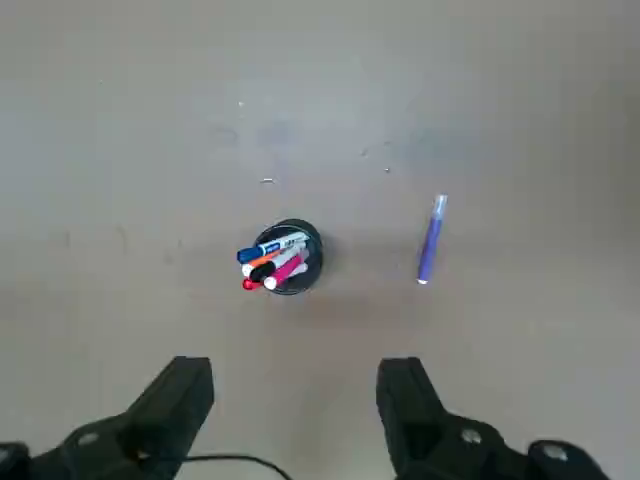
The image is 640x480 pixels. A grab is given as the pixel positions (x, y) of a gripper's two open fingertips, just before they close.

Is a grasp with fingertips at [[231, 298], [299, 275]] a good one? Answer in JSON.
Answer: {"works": true}

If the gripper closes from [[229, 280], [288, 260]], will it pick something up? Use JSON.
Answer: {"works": true}

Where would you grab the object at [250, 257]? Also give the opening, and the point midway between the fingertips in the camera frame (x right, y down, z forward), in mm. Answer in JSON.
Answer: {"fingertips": [[243, 239], [268, 294]], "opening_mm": 73, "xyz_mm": [-80, 28, 462]}

